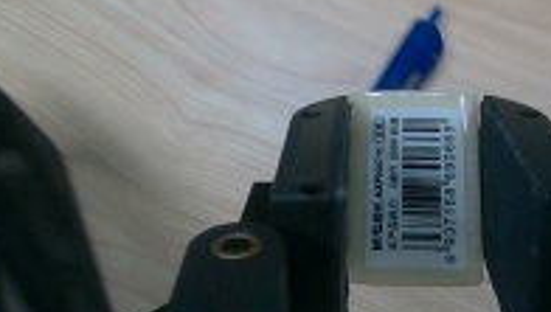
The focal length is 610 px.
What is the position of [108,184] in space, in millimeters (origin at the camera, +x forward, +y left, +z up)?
(230, 59, -10)

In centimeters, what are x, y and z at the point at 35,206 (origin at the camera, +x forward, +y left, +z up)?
(15.9, 5.8, -1.2)

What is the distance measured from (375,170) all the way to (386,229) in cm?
1.1

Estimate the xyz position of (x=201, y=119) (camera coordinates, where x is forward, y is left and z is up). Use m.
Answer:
(0.234, 0.027, 0.014)

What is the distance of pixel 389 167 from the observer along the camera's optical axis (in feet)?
0.348

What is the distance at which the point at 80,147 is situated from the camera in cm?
23.8

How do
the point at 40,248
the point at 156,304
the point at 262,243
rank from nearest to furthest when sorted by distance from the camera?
the point at 262,243 → the point at 40,248 → the point at 156,304

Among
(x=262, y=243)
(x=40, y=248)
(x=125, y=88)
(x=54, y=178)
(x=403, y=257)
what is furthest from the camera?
(x=125, y=88)

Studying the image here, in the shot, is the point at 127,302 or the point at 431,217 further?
the point at 127,302

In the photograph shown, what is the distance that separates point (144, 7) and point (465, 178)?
191 millimetres

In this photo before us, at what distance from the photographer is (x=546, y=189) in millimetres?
73

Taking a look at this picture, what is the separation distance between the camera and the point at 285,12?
247 millimetres

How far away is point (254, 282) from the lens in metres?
0.068

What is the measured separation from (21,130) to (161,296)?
0.226 feet

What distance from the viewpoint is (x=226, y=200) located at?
21.9 cm

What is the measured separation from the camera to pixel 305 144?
9.1 cm

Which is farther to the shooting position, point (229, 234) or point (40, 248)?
point (40, 248)

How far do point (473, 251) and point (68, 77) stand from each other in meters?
0.197

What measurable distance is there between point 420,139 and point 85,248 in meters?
0.099

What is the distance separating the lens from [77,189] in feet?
0.759

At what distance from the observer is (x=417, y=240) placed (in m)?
0.099

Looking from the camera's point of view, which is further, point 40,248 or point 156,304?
point 156,304

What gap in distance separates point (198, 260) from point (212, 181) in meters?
0.152
